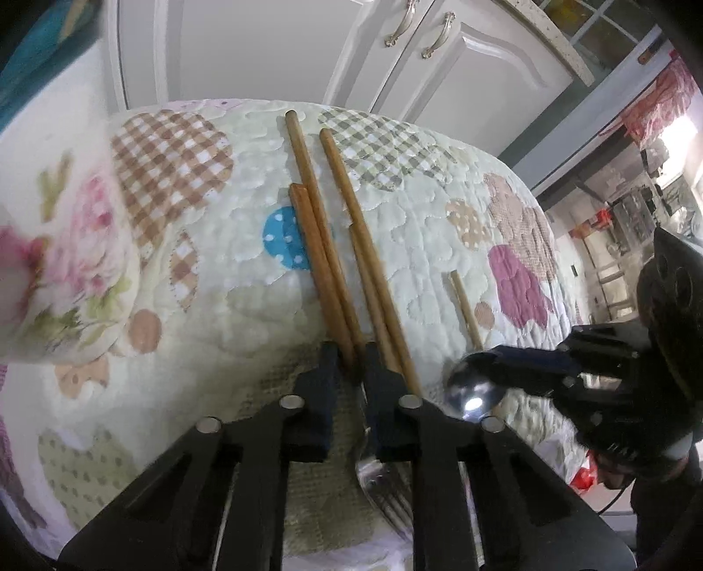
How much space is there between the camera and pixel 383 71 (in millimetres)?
347

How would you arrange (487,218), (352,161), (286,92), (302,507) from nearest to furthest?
(302,507) → (352,161) → (487,218) → (286,92)

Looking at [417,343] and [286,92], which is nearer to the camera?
[417,343]

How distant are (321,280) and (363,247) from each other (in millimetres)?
34

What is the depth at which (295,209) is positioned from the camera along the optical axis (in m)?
0.149

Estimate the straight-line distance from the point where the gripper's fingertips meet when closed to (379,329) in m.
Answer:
0.022

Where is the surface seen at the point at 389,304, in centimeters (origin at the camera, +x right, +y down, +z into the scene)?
(2.2, 0.9, 14.4)

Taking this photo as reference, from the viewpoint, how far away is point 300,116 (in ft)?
0.602

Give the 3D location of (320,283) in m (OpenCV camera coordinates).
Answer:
(-0.014, -0.002, 0.135)

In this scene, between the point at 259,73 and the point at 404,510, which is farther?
the point at 259,73

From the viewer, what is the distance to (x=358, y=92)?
0.385 metres

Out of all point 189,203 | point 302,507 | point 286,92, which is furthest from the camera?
point 286,92

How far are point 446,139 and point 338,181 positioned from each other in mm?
160

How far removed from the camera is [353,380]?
0.409 ft

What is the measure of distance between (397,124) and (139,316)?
0.822 ft

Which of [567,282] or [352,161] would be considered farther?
[567,282]

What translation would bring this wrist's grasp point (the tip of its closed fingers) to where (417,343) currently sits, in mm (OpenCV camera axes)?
(39, -3, 15)

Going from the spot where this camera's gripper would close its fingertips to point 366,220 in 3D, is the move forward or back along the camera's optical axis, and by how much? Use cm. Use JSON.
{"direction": "forward", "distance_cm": 3.5}

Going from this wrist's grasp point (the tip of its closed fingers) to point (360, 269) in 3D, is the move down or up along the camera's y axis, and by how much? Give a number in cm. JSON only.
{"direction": "up", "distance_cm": 4.5}

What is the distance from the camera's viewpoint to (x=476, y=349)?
158 mm

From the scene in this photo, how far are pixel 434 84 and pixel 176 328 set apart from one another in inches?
21.29

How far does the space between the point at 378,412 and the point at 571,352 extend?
5.28 inches

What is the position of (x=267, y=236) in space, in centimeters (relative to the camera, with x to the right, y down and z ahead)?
(-4.3, -2.8, 14.0)

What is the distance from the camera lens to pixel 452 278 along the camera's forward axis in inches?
6.81

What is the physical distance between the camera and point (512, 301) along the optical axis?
0.188m

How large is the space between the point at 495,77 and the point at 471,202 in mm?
423

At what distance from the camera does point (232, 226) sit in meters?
0.135
